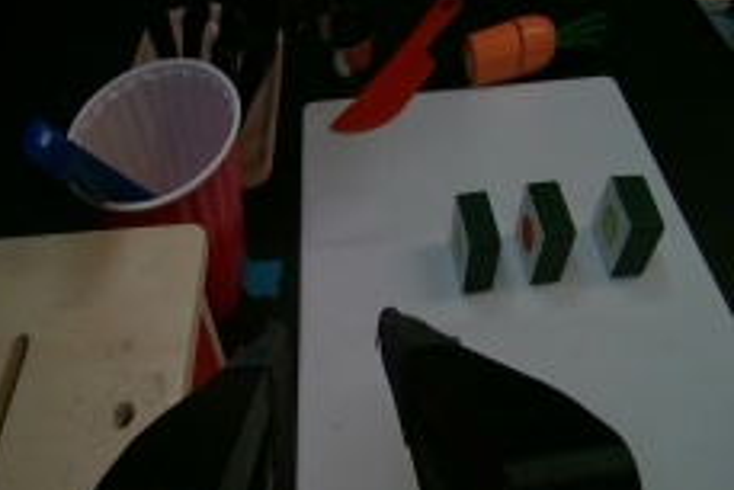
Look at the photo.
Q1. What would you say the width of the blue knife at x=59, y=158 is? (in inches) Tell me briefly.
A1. That'd be about 0.7 in.

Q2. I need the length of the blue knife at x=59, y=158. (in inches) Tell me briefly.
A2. Around 2.3 in, longest side.

